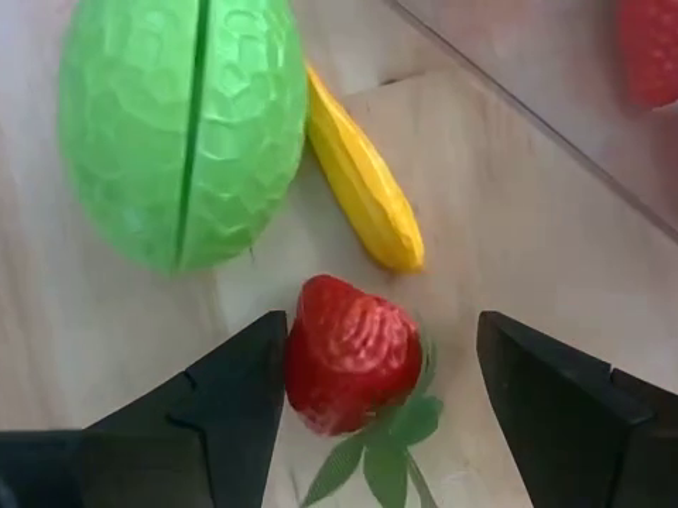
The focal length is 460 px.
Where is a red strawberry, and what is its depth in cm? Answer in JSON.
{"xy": [352, 370], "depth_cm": 9.2}
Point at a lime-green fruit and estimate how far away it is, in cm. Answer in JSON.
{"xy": [184, 127], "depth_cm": 7.7}
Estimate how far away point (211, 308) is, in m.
0.116
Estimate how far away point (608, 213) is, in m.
0.119
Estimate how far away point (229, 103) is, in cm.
7.8
